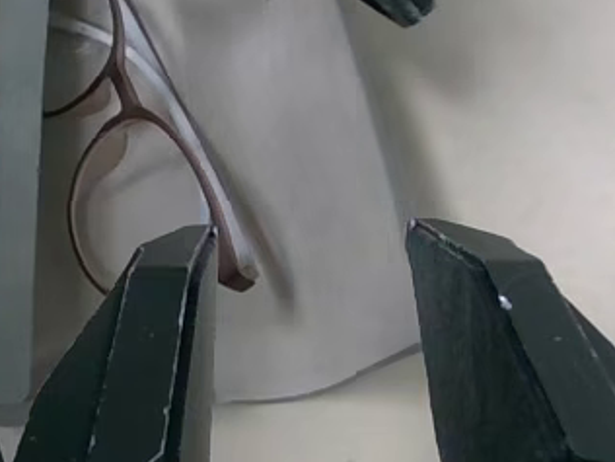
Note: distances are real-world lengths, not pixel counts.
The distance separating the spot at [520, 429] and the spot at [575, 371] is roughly 0.007 m.
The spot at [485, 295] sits 0.079 m from the camera.
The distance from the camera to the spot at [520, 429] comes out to 0.072 m.
